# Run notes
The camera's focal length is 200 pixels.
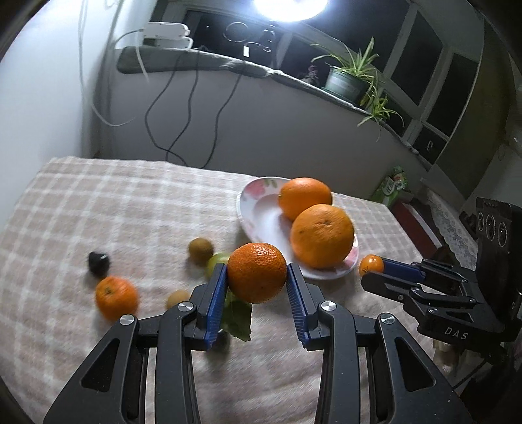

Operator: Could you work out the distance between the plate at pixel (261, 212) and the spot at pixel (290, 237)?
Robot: 6.0 centimeters
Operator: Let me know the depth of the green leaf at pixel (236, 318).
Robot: 11.4 centimeters
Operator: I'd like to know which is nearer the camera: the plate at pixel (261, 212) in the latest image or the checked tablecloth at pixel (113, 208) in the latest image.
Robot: the checked tablecloth
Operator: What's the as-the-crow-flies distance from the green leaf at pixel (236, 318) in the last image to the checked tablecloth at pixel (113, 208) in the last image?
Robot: 20.1 centimeters
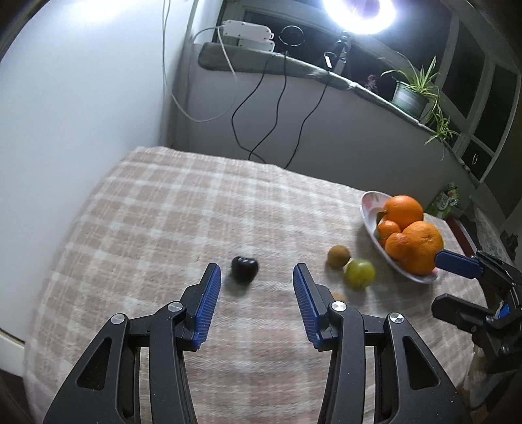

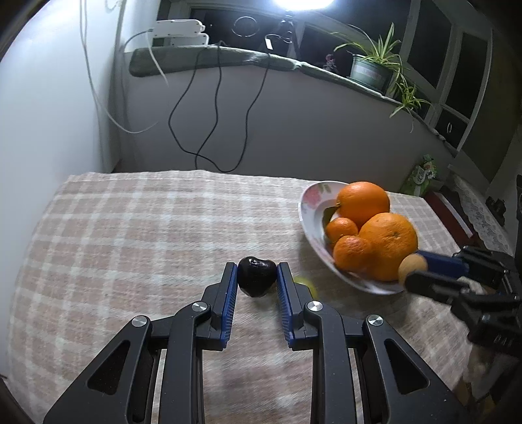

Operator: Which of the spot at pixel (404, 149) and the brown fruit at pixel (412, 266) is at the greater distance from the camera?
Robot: the spot at pixel (404, 149)
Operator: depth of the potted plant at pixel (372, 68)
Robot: 45.0 centimeters
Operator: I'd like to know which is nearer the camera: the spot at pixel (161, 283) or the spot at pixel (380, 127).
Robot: the spot at pixel (161, 283)
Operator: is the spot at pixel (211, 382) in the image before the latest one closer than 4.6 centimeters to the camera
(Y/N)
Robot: N
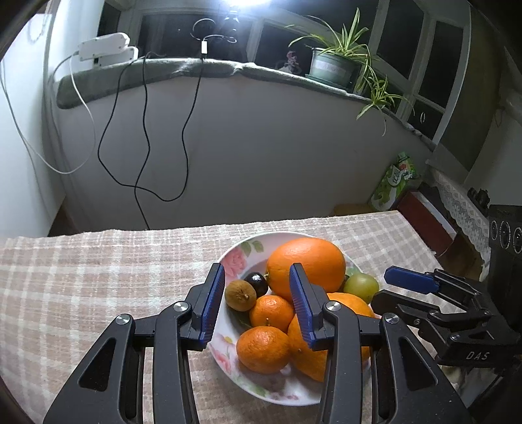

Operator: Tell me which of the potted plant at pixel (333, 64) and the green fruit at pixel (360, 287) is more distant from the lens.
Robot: the potted plant
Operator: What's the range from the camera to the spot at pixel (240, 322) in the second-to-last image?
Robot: 15.1 centimeters
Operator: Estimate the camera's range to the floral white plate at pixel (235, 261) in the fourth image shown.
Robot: 18.9 centimeters
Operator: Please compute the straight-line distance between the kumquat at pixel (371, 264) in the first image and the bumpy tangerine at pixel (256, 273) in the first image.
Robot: 11.2 centimeters
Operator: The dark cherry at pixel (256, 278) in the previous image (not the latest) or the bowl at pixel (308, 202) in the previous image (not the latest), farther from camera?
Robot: the bowl
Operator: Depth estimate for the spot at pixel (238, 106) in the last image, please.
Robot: 40.6 centimeters
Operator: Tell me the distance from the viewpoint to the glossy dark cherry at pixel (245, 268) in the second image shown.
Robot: 16.9 centimeters
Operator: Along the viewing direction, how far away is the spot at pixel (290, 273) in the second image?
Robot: 19.5 centimeters
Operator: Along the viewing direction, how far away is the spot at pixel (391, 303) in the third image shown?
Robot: 18.3 centimeters
